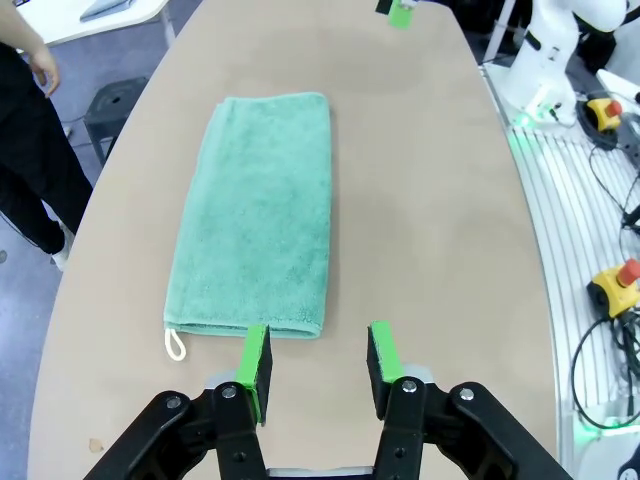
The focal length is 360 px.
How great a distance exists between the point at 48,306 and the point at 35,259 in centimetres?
28.3

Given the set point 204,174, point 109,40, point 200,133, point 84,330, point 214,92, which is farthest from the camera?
point 109,40

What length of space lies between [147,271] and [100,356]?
4.45 inches

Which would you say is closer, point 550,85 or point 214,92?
point 214,92

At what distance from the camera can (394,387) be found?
10.6 cm

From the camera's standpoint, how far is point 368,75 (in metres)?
0.547

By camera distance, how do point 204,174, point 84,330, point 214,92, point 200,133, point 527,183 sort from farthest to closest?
point 527,183, point 214,92, point 200,133, point 204,174, point 84,330

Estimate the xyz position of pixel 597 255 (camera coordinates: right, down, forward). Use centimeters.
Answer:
(54.0, 1.8, 55.6)

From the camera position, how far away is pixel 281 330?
355mm

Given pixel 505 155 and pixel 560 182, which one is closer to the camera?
pixel 505 155

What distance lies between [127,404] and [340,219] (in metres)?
0.314

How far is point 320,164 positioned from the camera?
450 millimetres

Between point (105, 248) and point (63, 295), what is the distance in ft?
0.271

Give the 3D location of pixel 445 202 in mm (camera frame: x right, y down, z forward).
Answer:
(158, -55, 431)

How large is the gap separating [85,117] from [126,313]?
1.255 meters

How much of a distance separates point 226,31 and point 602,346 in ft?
3.008

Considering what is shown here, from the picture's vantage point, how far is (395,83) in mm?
538

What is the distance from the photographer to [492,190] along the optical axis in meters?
0.442

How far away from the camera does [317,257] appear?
387mm

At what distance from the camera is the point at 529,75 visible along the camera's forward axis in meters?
0.641

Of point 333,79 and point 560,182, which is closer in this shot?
point 333,79

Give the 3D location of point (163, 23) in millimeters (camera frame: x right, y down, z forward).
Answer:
(-516, -743, 974)

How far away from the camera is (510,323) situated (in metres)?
0.359
